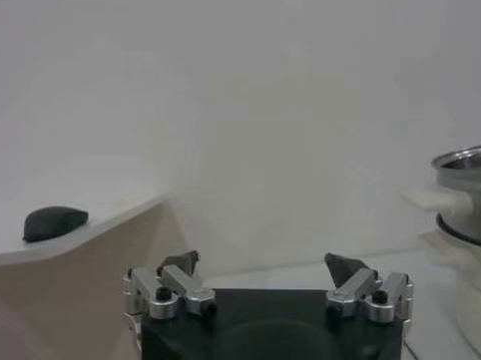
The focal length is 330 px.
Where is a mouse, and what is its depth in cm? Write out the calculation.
Pixel: (52, 221)
Opposite edges: (24, 229), (87, 213)
Size in pixels = √((87 - 24)² + (229 - 213)²) = 65 px
Real size ≈ 9.6 cm
Depth = focal length · real size / size in pixels = 330 · 9.6 / 65 = 48.7 cm
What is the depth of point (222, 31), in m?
0.66
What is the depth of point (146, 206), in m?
0.67
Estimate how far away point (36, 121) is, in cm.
76.6
